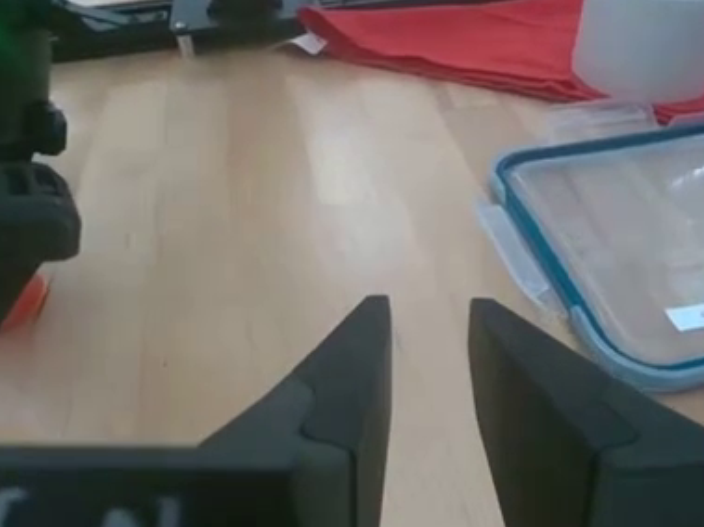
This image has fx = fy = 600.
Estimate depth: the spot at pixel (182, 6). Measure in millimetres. 519 mm
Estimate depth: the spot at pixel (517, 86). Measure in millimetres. 424 mm
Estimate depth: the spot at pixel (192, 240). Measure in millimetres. 332 mm
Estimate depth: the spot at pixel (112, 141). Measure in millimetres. 410 mm
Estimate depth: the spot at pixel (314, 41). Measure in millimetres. 484 mm
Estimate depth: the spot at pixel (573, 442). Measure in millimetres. 64 mm
